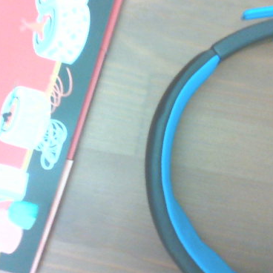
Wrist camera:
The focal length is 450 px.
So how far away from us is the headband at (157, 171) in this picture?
About 190 millimetres

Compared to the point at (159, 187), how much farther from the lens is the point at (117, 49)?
About 36 millimetres

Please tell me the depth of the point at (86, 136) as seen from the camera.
About 220 millimetres

